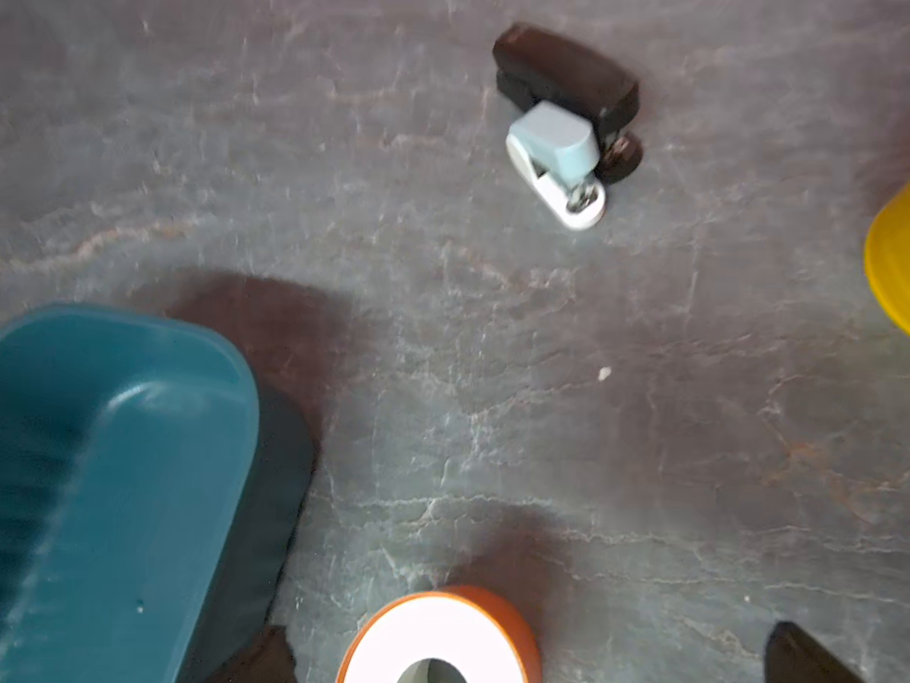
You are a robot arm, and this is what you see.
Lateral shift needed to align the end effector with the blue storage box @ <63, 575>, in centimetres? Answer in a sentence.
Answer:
With respect to the gripper tips, the lateral displacement of the blue storage box is 23.9 cm to the left.
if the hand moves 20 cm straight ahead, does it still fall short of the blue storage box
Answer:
no
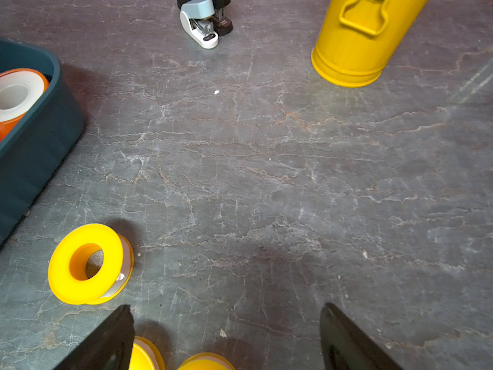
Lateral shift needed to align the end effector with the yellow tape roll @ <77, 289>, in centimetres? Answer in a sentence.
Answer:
With respect to the gripper tips, the lateral displacement of the yellow tape roll @ <77, 289> is 11.1 cm to the left.
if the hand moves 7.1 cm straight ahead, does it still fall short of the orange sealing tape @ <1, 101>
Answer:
yes
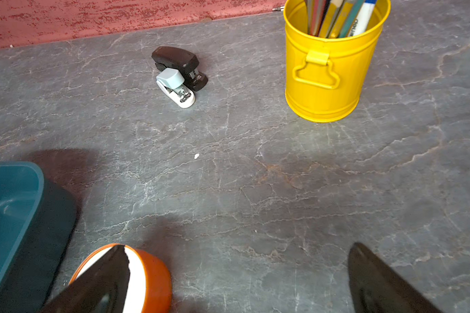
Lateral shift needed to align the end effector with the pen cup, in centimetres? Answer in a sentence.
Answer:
With respect to the gripper tips, the lateral displacement of the pen cup is 8.1 cm to the right.
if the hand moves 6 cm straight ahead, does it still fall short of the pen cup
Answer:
yes
